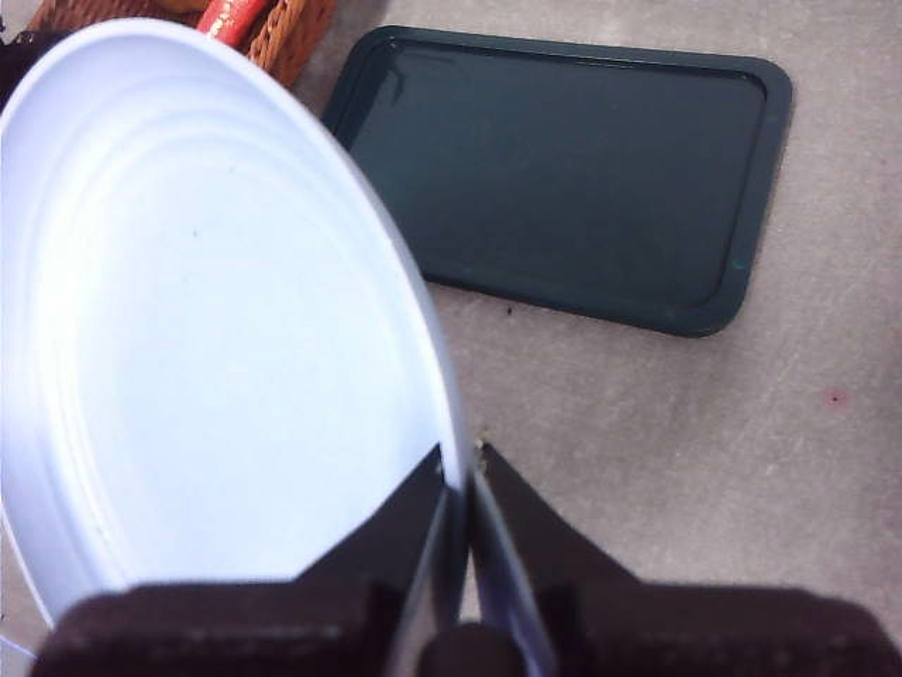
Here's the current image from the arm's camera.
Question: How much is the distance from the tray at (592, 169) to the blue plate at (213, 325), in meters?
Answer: 0.250 m

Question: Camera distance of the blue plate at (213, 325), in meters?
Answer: 0.175 m

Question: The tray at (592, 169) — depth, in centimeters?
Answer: 35.9 cm

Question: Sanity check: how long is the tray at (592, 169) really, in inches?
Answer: 10.9 in

